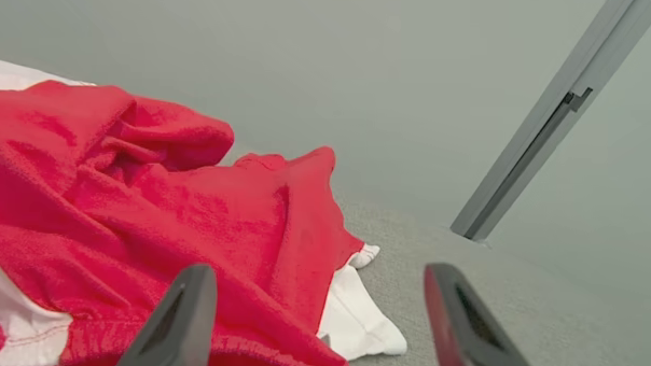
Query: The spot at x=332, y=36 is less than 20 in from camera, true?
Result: no
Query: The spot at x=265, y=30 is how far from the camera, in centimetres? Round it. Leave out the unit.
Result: 66
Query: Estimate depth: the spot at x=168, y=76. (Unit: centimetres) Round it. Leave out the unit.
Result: 69
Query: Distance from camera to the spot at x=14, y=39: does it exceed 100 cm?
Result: no
